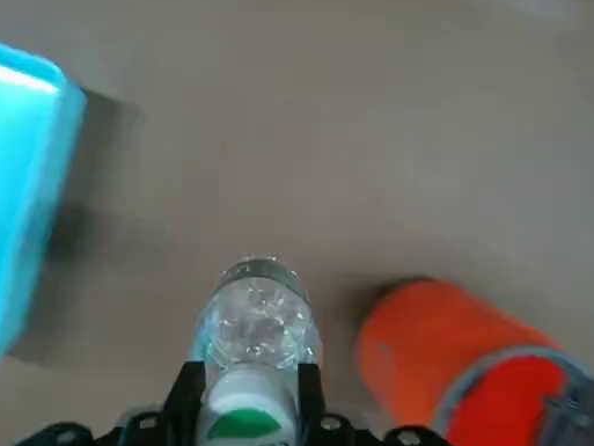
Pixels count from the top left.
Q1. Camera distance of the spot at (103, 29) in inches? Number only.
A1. 19.2

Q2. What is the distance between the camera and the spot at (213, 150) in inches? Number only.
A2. 20.7

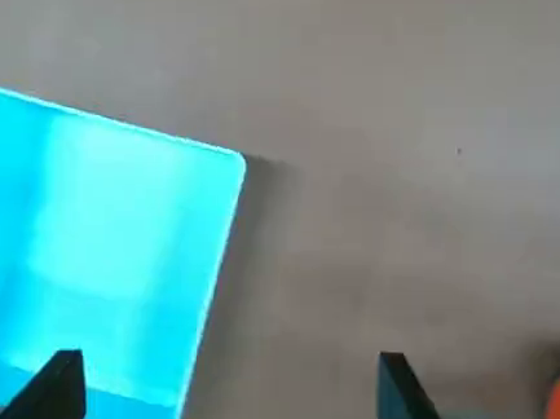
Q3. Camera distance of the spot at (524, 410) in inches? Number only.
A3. 23.0

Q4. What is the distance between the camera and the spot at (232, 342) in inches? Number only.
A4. 22.1

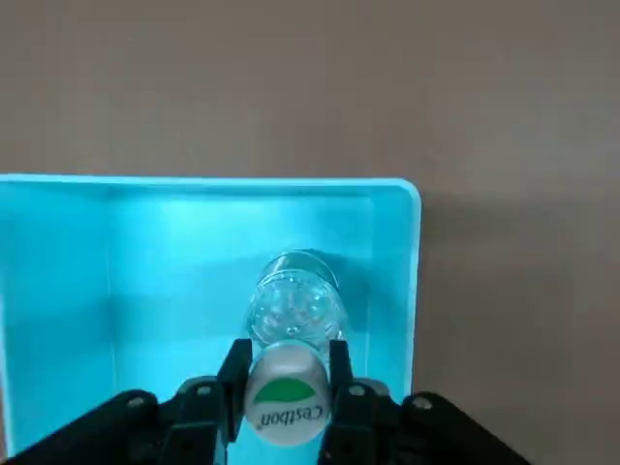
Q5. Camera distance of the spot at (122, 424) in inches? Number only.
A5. 3.7

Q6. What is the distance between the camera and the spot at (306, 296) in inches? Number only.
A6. 7.3

